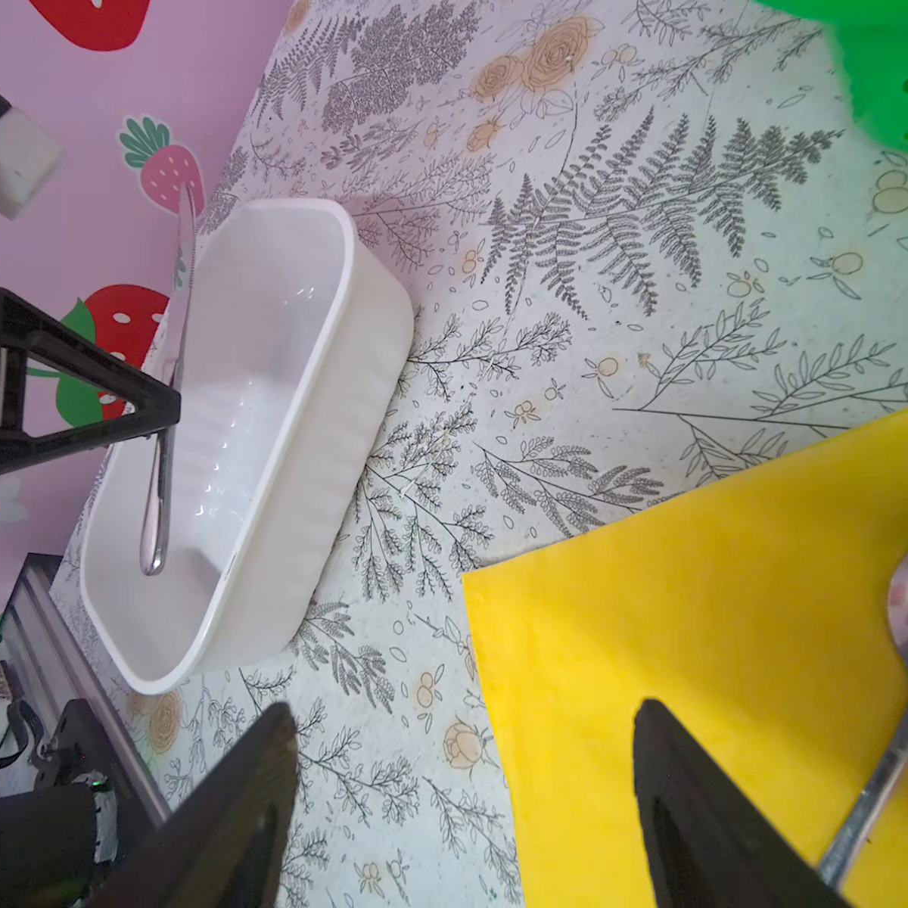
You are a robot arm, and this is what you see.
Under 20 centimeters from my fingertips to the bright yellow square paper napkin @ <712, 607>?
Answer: yep
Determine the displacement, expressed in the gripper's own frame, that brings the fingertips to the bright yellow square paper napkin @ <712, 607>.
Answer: 8.6 centimeters right, 3.7 centimeters down, 6.8 centimeters forward
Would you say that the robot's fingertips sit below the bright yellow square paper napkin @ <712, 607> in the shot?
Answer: yep
